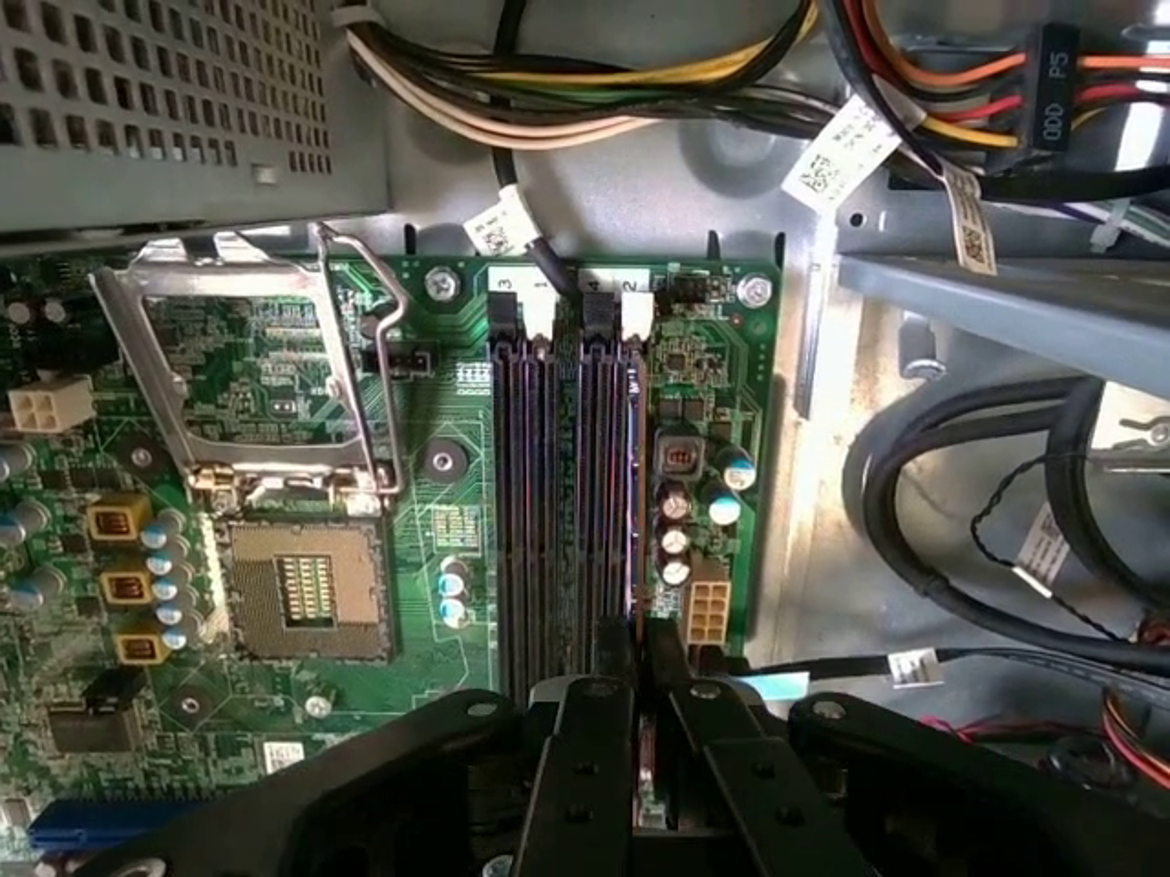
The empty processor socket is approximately 0.04m in width.
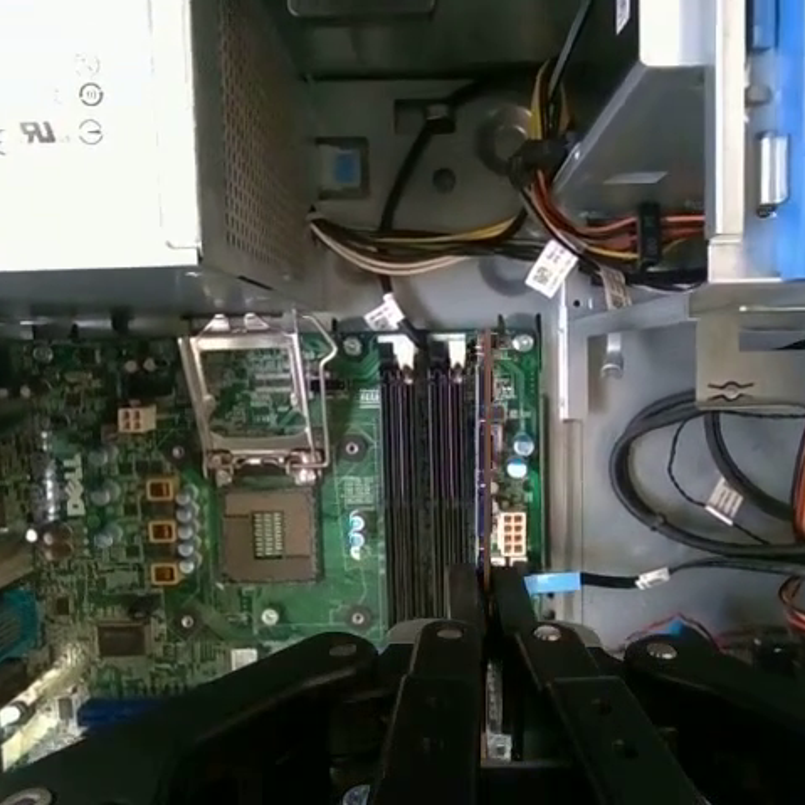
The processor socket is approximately 0.04m in width.
